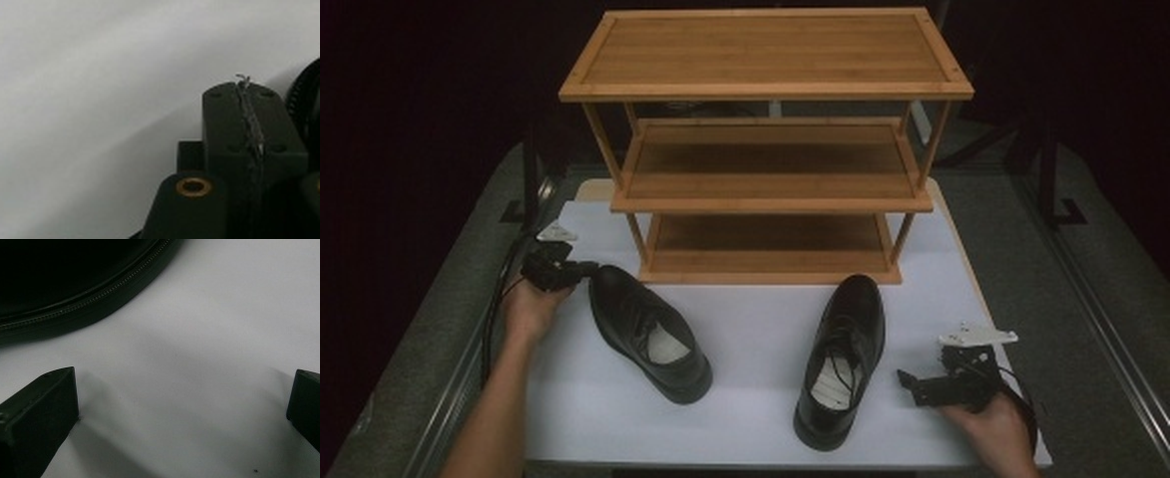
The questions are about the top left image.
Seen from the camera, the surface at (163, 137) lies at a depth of 0.14 m.
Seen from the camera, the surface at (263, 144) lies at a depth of 0.08 m.
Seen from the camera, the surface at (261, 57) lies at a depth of 0.14 m.
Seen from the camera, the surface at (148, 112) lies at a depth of 0.14 m.
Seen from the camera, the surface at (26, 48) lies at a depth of 0.16 m.
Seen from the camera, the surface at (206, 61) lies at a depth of 0.15 m.
